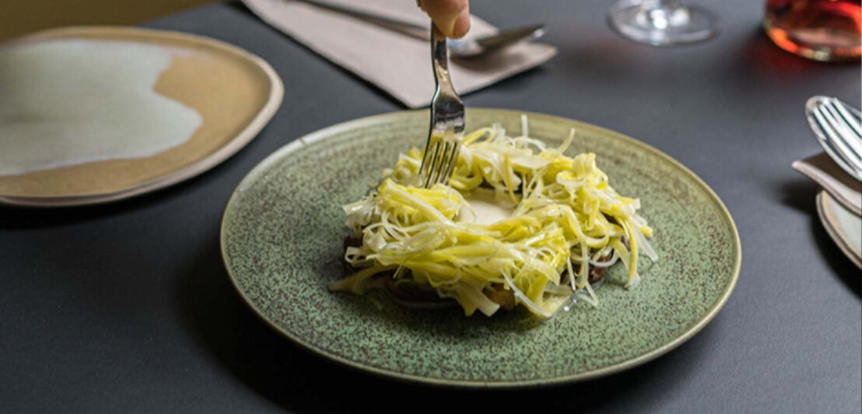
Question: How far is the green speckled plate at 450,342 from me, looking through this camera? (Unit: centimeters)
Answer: 60.9

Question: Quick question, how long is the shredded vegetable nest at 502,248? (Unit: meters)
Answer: 0.153

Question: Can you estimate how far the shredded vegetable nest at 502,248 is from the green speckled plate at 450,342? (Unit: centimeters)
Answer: 5.4

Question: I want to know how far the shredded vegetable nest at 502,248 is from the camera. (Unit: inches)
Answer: 24.4

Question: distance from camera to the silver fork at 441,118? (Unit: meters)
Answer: 0.693

